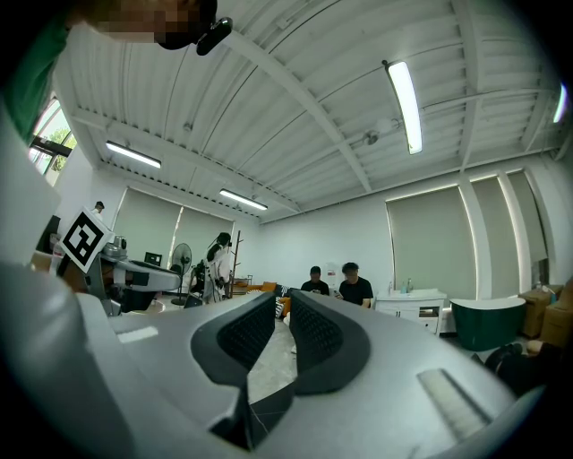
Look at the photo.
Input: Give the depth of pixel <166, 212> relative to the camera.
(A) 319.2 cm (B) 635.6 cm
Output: (A)
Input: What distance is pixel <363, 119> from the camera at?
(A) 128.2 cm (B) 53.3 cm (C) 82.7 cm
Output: (A)
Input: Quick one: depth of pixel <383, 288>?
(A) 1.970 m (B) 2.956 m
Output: (A)
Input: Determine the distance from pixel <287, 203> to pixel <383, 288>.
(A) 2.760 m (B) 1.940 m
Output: (A)
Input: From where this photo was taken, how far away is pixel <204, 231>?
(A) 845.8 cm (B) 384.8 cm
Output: (B)
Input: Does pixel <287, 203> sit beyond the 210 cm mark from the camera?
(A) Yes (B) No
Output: (A)
